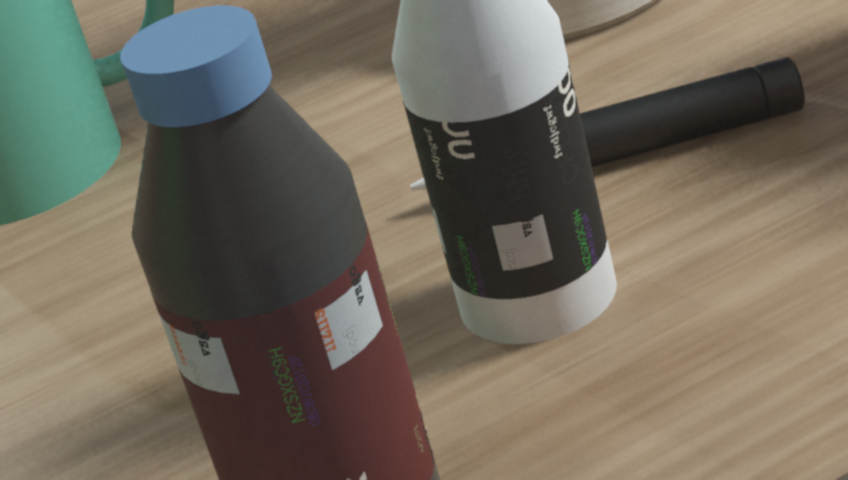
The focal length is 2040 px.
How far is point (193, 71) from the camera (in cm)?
42.5
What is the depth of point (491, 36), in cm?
51.2
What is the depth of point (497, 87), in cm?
51.6
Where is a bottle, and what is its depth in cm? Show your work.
Position in the image: (264, 267)
Edge pixels: (151, 293), (367, 228)
Size in pixels = √((367 − 151)² + (293 − 228)²) = 226 px
Real size ≈ 5.0 cm
Depth = focal length × real size ÷ size in pixels = 2040 × 5.0 ÷ 226 = 45.1 cm
